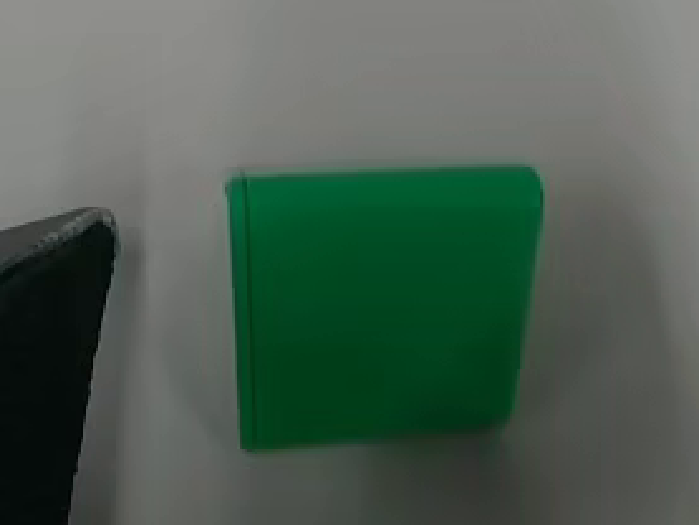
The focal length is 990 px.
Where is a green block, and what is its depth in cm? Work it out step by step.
Location: (384, 301)
Endpoints: (235, 314), (532, 297)
Size in the image = √((532 − 235)² + (314 − 297)²) = 297 px
Real size ≈ 3.1 cm
Distance from the camera = focal length × real size ÷ size in the image = 990 × 3.1 ÷ 297 = 10.3 cm
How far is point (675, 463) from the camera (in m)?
0.11
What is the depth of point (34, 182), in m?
0.12
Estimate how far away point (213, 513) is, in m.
0.10
